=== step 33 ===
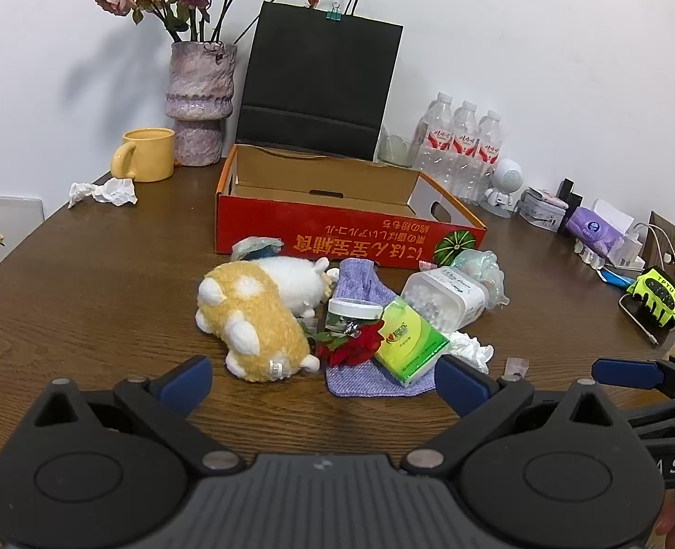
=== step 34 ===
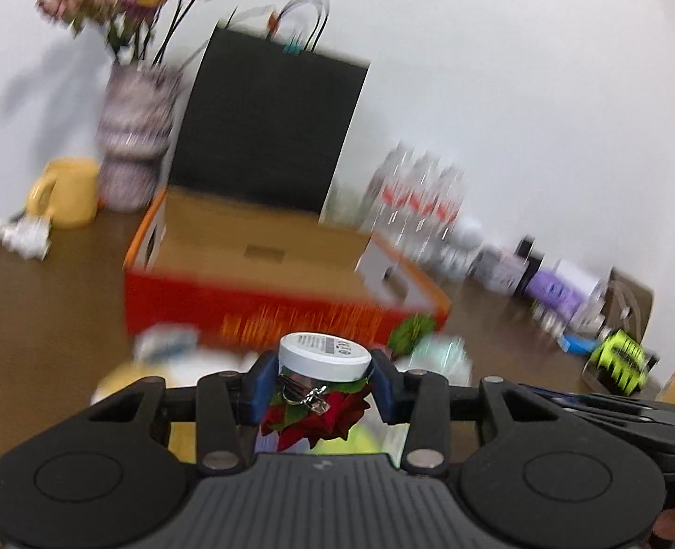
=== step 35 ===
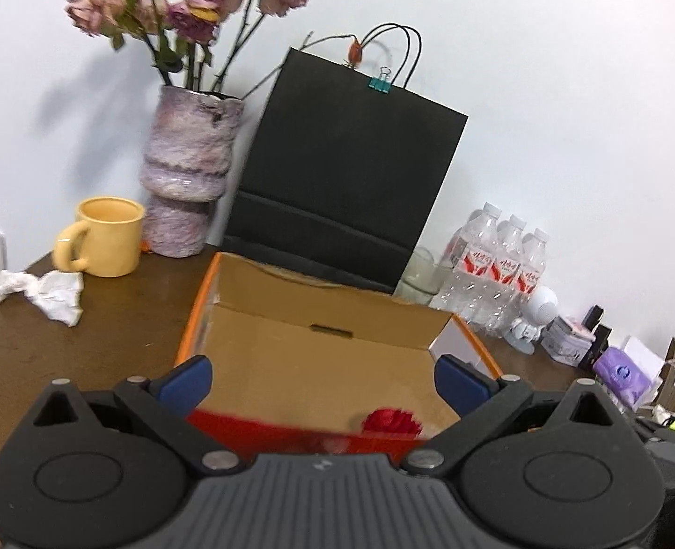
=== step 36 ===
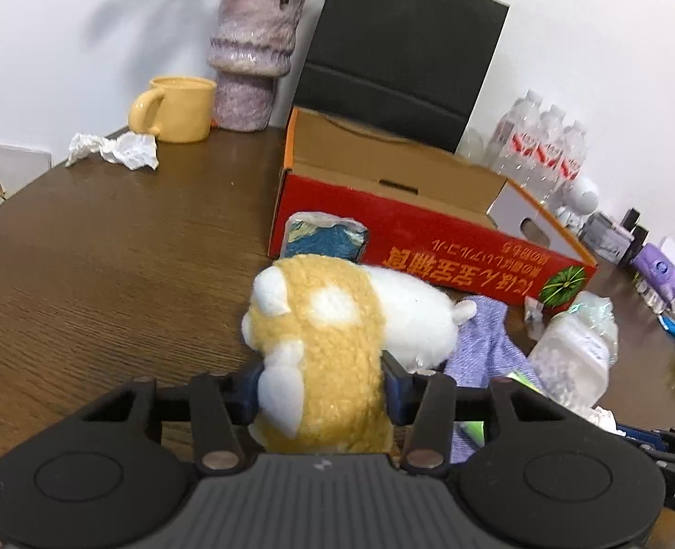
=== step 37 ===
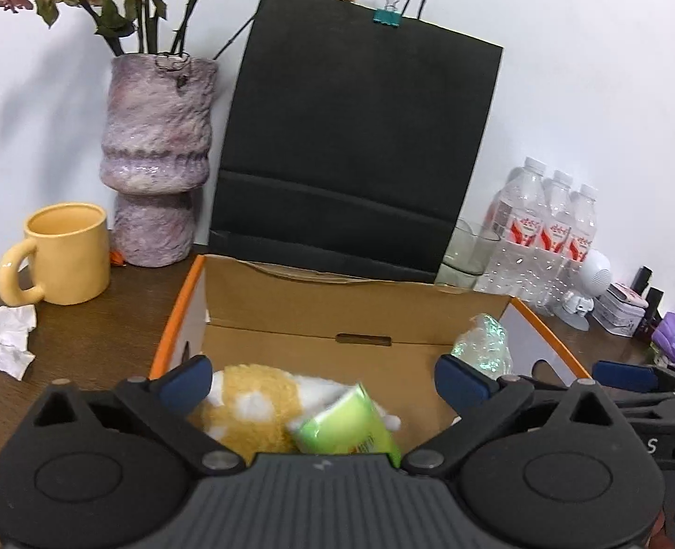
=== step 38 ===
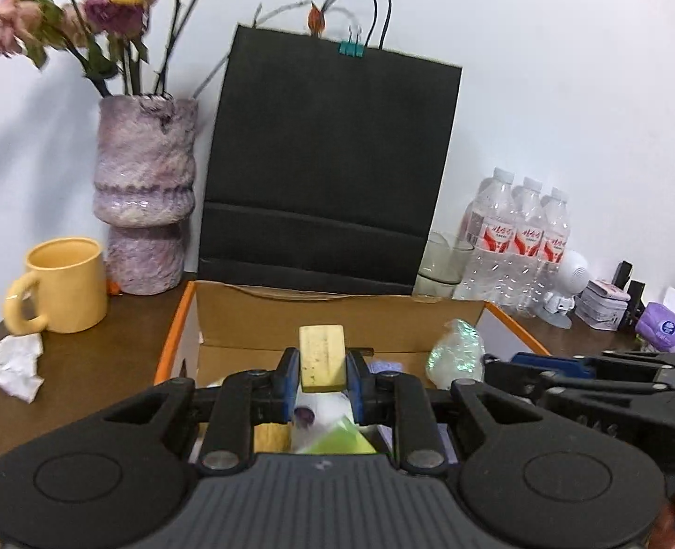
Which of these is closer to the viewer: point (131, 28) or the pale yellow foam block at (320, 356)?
Of point (131, 28) and the pale yellow foam block at (320, 356), the lower depth value goes to the pale yellow foam block at (320, 356).
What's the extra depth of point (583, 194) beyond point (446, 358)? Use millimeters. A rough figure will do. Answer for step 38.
Point (583, 194) sits deeper in the scene than point (446, 358), by 217 millimeters.
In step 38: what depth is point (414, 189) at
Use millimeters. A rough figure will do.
Looking through the camera, point (414, 189) is about 371 millimeters away.
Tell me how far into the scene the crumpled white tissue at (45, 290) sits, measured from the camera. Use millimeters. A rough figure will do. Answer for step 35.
Relative to the camera, the crumpled white tissue at (45, 290) sits at a depth of 280 millimeters.
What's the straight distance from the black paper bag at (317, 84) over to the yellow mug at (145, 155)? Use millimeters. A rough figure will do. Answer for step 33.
Measured point to point, the black paper bag at (317, 84) and the yellow mug at (145, 155) are 317 millimeters apart.
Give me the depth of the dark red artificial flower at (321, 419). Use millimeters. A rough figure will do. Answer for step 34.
The distance between the lens and the dark red artificial flower at (321, 419) is 121 millimeters.
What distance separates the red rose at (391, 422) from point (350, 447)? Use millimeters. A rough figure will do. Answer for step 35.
Straight-line distance, the red rose at (391, 422) to point (350, 447): 68 millimeters.
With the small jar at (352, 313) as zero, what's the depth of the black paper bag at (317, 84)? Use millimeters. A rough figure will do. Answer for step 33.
The black paper bag at (317, 84) sits deeper in the scene than the small jar at (352, 313), by 300 millimeters.
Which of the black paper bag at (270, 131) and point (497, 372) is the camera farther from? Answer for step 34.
As for the black paper bag at (270, 131) and point (497, 372), the farther away is the black paper bag at (270, 131).
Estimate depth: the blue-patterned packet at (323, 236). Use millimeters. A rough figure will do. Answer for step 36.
The camera sees the blue-patterned packet at (323, 236) at a depth of 204 millimeters.
